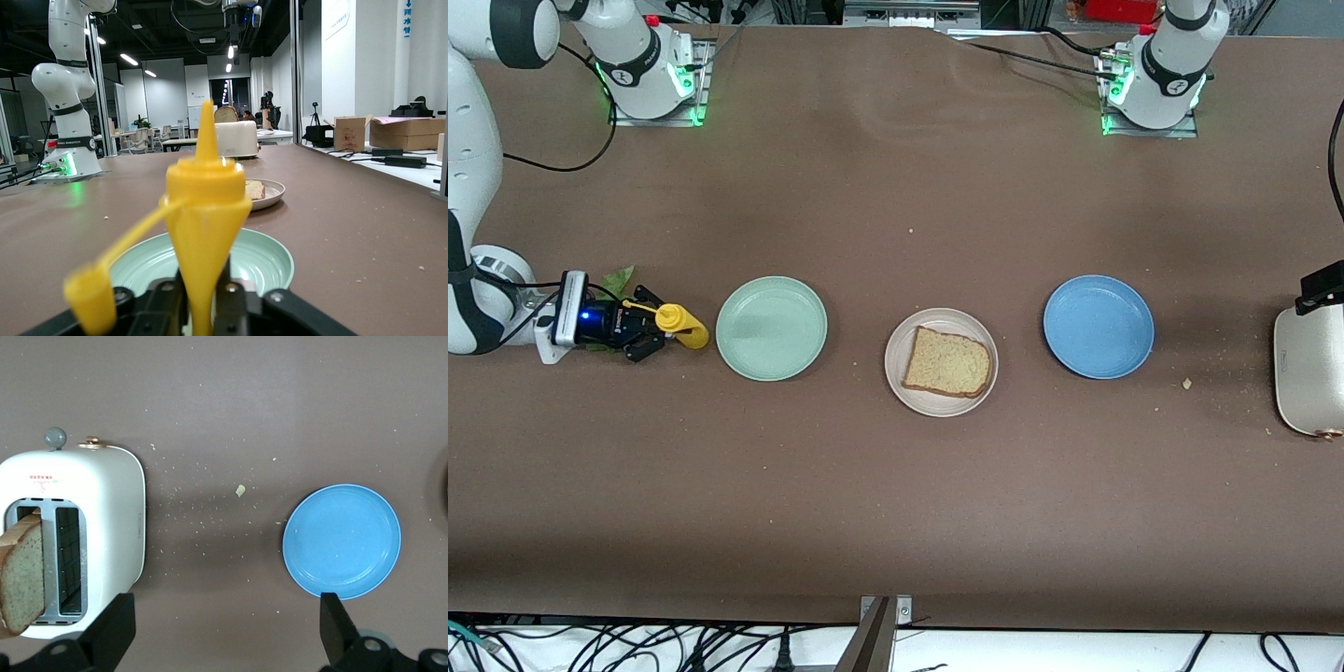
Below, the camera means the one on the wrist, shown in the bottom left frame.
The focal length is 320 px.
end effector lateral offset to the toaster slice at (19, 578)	22 cm to the left
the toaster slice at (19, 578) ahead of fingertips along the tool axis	15 cm
